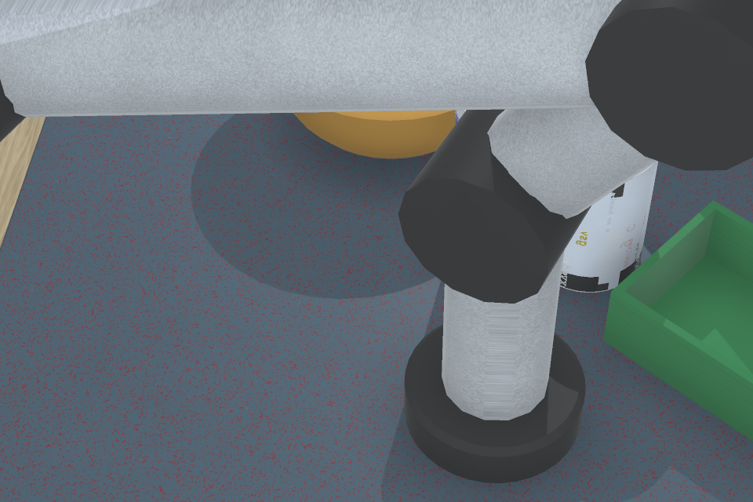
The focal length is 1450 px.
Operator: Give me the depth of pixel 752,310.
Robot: Approx. 0.941m.
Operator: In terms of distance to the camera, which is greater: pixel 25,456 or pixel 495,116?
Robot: Pixel 25,456.
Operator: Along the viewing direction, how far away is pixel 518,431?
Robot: Approx. 0.840m.
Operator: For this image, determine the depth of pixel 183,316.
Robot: Approx. 0.948m.
